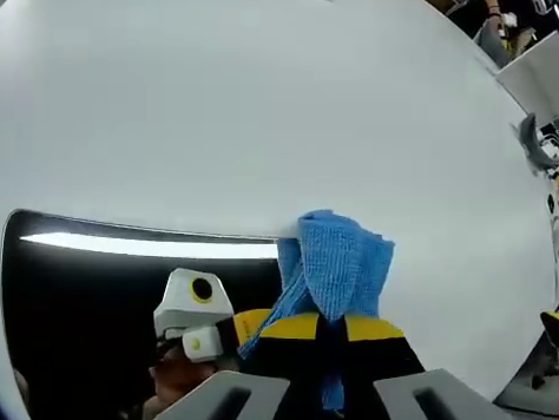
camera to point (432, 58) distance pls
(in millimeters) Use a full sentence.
Seen from the camera, point (432, 58) lies at a depth of 340 mm.
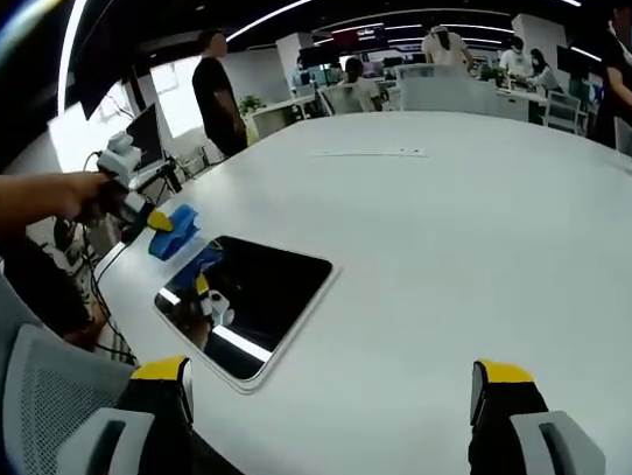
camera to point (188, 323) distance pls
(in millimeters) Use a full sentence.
Seen from the camera, point (188, 323) lies at a depth of 245 mm.
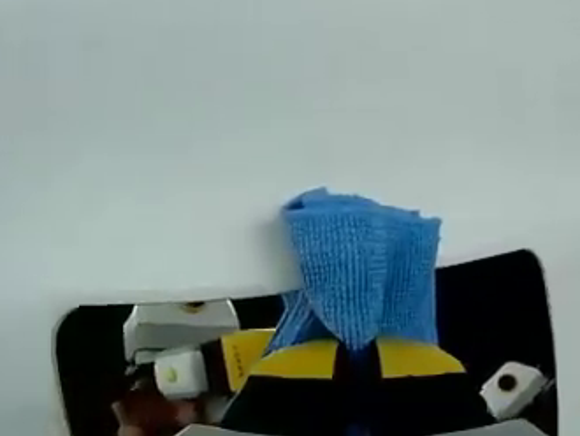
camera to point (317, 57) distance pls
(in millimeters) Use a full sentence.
Seen from the camera, point (317, 57) lies at a depth of 171 mm.
